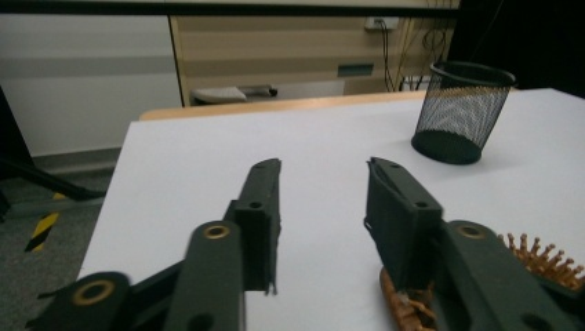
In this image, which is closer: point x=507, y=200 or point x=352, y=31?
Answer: Between point x=507, y=200 and point x=352, y=31, the one more in the foreground is point x=507, y=200.
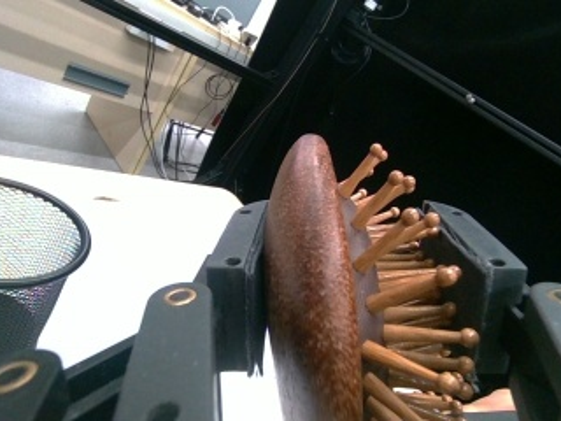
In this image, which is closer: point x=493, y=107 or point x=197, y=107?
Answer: Between point x=493, y=107 and point x=197, y=107, the one more in the foreground is point x=493, y=107.
